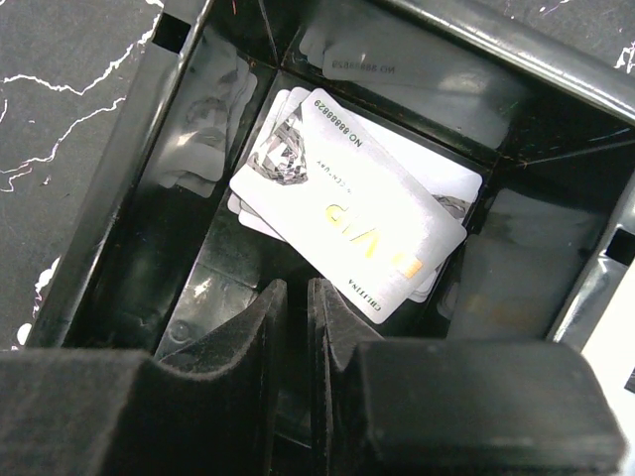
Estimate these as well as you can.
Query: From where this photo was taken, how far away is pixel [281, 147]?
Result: ~6.2 inches
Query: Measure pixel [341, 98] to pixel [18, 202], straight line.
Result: ~5.7 inches
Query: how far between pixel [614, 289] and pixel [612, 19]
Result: ~5.3 inches
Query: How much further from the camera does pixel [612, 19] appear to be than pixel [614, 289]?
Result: ~2.8 inches
